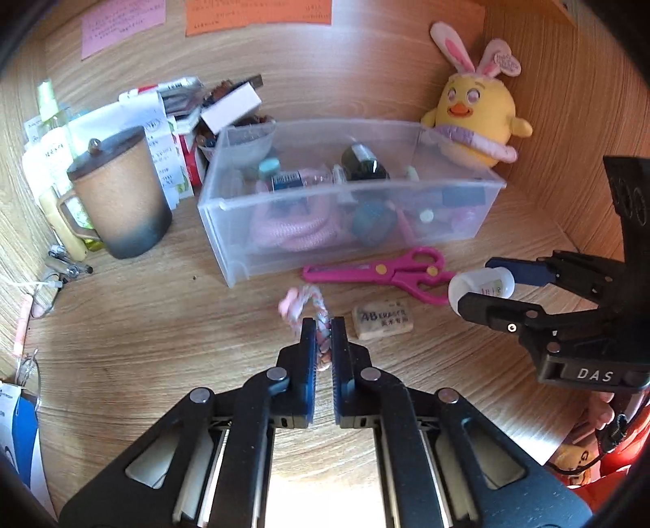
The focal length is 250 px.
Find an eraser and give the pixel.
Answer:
[382,321]

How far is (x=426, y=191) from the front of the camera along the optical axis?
17.5cm

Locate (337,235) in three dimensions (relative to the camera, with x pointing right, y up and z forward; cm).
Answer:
(1.0, 2.1, 19.0)

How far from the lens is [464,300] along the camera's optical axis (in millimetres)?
122

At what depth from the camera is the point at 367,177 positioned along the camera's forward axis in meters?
0.254

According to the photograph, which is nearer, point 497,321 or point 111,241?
point 497,321

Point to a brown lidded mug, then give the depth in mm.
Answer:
(120, 194), 156 mm

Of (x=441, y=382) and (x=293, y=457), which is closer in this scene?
(x=293, y=457)

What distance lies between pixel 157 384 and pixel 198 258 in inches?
4.85

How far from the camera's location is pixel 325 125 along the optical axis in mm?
277

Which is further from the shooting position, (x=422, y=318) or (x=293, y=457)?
(x=422, y=318)

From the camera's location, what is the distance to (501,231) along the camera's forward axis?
0.266m

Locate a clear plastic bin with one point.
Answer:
(353, 194)

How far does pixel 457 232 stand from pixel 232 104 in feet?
0.978

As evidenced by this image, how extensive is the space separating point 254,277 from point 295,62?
32.3cm

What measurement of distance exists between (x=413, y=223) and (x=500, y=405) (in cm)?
16.8

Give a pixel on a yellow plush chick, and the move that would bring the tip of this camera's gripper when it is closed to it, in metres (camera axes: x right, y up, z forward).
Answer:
[475,122], offset (0.232, 0.250, 0.151)

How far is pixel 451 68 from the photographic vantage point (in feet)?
1.047

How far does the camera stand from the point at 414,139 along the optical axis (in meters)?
0.294

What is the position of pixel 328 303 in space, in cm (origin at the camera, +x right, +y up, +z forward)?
(0.4, -3.1, 19.0)

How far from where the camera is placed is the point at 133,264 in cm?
20.7
